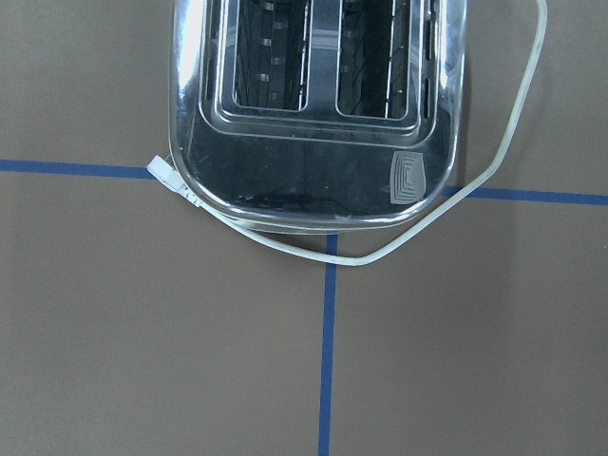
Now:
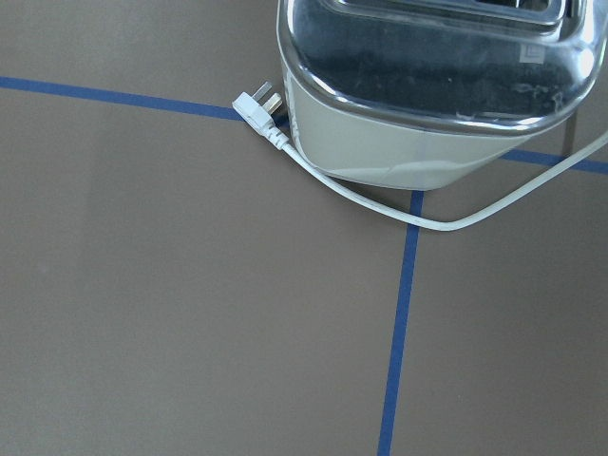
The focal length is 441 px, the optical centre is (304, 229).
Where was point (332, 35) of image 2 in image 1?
[220, 154]
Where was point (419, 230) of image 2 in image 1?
[336, 267]
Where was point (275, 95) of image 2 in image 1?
hidden
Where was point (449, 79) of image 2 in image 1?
[326, 186]
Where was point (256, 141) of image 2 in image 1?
[175, 198]
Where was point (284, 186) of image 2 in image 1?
[207, 239]
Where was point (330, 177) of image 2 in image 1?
[249, 229]
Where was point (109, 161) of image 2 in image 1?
[29, 231]
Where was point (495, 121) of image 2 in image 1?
[368, 217]
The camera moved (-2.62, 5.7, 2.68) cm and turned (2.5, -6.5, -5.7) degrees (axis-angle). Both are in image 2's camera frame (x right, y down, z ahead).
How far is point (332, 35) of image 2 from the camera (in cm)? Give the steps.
Same point in image 1: (220, 154)
Lens distortion: small
Without the rotation = (220, 154) rotated by (-2.5, 6.5, 5.7) degrees = (278, 169)
Parallax in y = 169 − 35 = 134 px
Pixels from centre = 169 − 229 = -60 px
Depth = (focal length × move down − pixels from centre × move ahead) ÷ parallax = (441 × 5.7 − (-60) × 2.68) ÷ 134 = (2513.7 − (-160.8)) ÷ 134 = 2674.5 ÷ 134 = 20.0 cm
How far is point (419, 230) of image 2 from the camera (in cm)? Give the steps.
Same point in image 1: (336, 267)
Lens distortion: small
Without the rotation = (336, 267) rotated by (-2.5, 6.5, 5.7) degrees = (382, 293)
Parallax in y = 293 − 230 = 63 px
Pixels from centre = 293 − 229 = 64 px
Depth = (focal length × move down − pixels from centre × move ahead) ÷ parallax = (441 × 5.7 − 64 × 2.68) ÷ 63 = (2513.7 − 171.52) ÷ 63 = 2342.18 ÷ 63 = 37.2 cm
